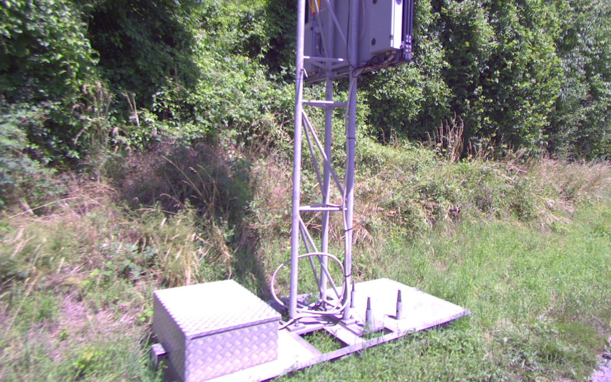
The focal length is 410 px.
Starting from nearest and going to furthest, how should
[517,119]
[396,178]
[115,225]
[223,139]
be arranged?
[115,225] < [223,139] < [396,178] < [517,119]

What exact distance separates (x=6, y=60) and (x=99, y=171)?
1418 mm

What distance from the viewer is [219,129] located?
634cm

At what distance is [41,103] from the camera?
4.44m

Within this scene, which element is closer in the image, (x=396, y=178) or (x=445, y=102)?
(x=396, y=178)

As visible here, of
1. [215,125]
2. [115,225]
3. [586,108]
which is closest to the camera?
[115,225]

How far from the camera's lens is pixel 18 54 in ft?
14.1

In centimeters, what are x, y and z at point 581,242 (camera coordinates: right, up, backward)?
(500, -90, -735)

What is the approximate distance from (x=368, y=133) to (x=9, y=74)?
20.0 ft

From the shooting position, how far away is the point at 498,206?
323 inches

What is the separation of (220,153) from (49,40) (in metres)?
2.23

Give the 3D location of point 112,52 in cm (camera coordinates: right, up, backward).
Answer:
(-269, 186, -576)

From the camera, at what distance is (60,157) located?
4.91 meters

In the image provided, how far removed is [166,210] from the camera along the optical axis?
16.4 ft

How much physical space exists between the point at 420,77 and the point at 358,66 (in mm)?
5777

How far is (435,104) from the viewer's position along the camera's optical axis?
9007 mm

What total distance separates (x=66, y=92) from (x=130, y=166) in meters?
1.20

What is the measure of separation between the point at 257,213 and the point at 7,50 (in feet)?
10.1

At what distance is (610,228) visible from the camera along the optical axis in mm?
9233

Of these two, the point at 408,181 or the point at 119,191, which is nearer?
the point at 119,191

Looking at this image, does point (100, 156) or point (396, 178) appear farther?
point (396, 178)

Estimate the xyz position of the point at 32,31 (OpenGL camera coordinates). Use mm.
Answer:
(-2836, 1598, -4303)

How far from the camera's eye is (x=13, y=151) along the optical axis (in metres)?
4.23
